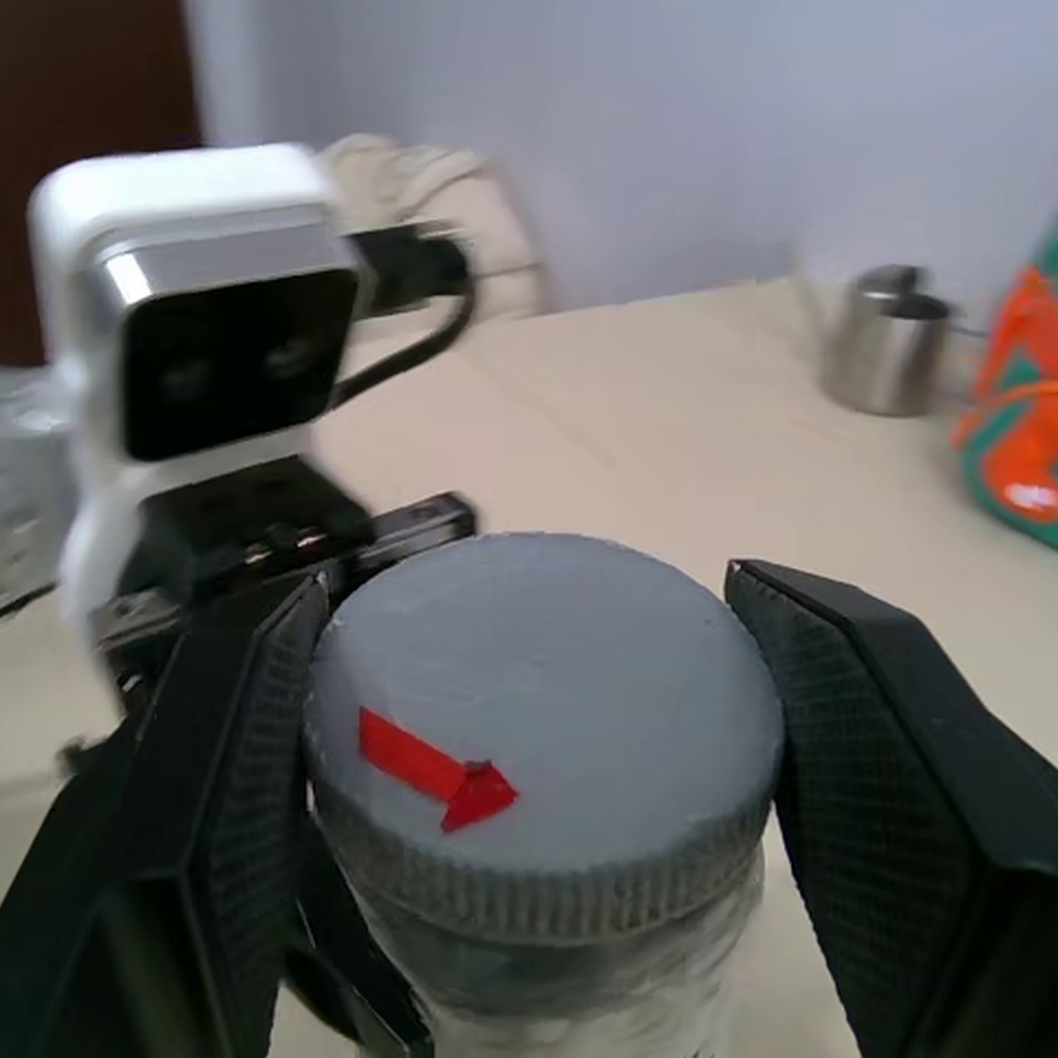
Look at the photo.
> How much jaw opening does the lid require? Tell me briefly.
The lid has a width of 4.4 cm.
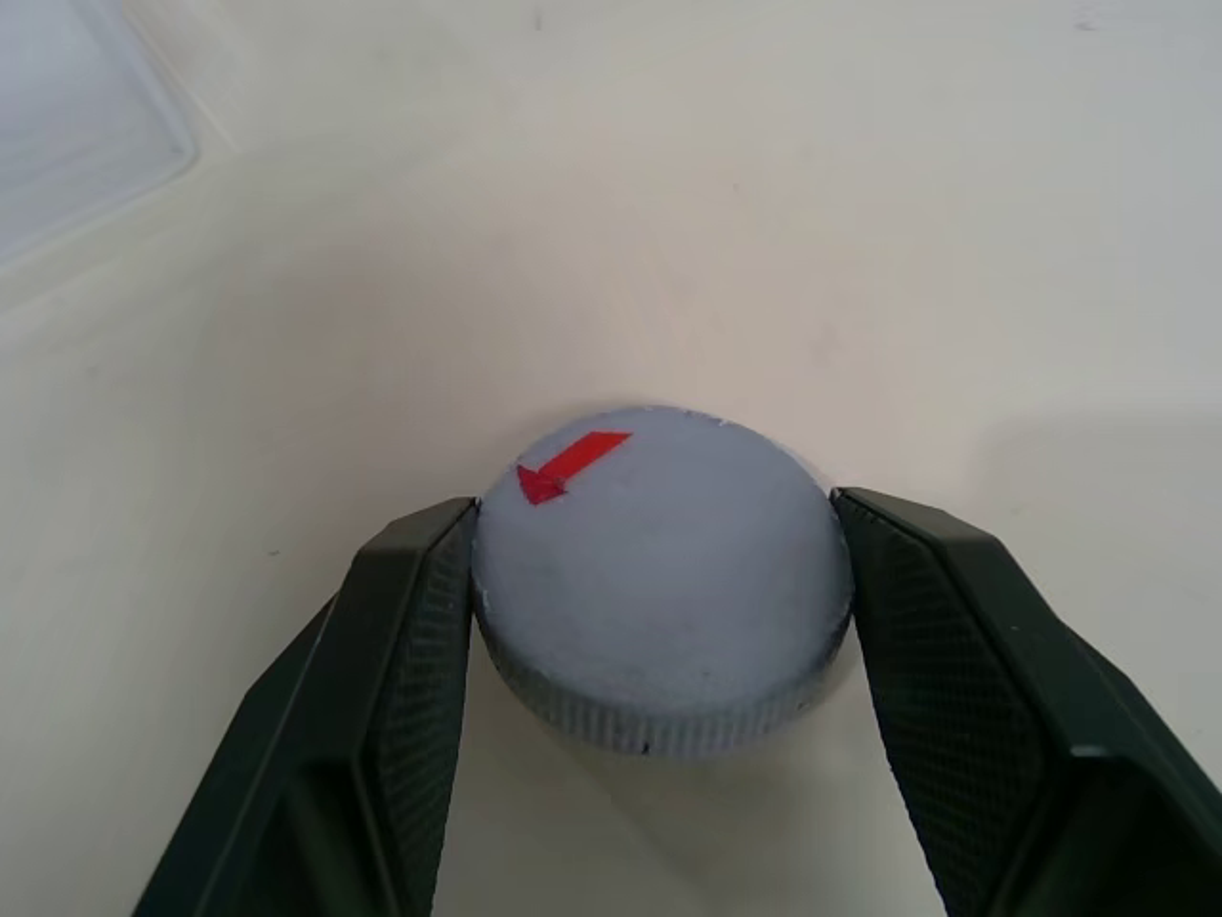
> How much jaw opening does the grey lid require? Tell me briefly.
The grey lid has a width of 4.5 cm.
